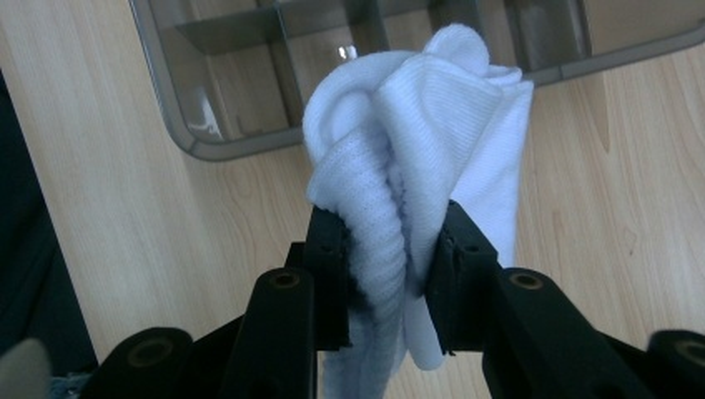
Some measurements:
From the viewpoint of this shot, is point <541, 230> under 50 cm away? Yes
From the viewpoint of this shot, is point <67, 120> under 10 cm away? No
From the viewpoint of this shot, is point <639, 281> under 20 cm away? No
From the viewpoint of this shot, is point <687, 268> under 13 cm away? No
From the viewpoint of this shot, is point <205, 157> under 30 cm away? Yes
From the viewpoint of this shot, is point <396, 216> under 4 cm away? No
